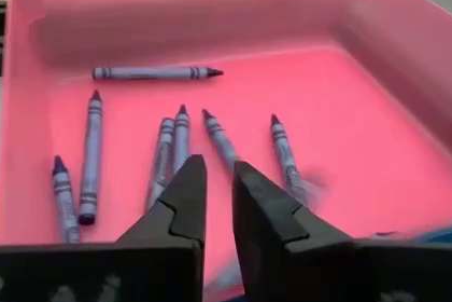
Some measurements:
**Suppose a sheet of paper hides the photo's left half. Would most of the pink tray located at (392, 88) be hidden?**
no

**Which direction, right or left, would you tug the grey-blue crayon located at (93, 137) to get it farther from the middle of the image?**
left

